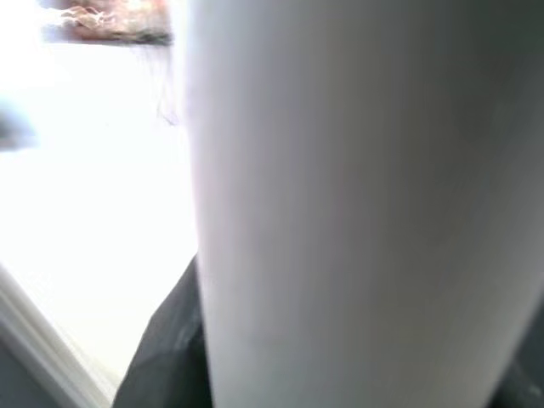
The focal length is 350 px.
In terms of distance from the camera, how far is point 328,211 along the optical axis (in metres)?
0.05

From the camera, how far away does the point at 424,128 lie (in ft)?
0.15

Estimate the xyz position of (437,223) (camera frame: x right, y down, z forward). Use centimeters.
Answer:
(2.3, 0.3, 5.0)

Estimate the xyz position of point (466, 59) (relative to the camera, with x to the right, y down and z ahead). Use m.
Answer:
(0.024, -0.018, 0.042)

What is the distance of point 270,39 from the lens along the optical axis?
0.04 meters

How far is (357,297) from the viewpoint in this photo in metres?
0.06

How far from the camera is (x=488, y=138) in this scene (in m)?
0.05

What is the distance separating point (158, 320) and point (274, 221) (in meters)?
0.03

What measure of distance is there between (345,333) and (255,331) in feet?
0.05

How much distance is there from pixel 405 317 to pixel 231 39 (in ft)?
0.16

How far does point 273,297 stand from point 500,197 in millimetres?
37

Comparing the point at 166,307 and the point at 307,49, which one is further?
the point at 166,307

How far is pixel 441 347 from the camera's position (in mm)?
61

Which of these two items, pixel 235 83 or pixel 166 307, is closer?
pixel 235 83

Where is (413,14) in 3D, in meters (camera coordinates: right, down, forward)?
(0.016, -0.023, 0.041)

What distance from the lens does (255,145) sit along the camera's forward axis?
4.8 centimetres

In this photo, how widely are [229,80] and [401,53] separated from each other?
2.2 cm

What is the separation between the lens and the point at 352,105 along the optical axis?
44 mm

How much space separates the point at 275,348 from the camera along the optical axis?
0.202ft

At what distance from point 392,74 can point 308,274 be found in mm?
31
